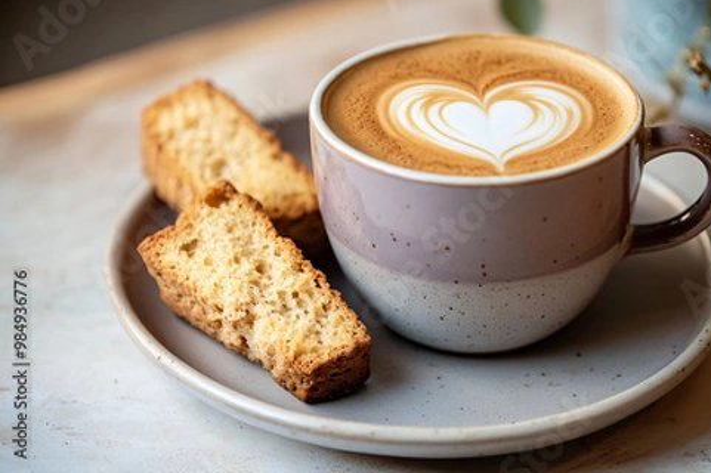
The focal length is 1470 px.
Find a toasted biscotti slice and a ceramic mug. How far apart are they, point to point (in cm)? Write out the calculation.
Toasted biscotti slice: at (257, 294), depth ≈ 41.5 cm
Ceramic mug: at (495, 231), depth ≈ 39.1 cm
Gap in the image plane ≈ 6.9 cm
Depth gap = 41.5 - 39.1 = 2.4 cm
Total distance = √(gap in the image plane² + depth gap²) = √(6.9² + 2.4²) = 7.3 cm
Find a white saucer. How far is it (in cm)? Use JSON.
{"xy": [453, 386], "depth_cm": 41.1}
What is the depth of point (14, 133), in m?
0.548
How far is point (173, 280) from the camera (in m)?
0.422
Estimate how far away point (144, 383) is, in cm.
43.3
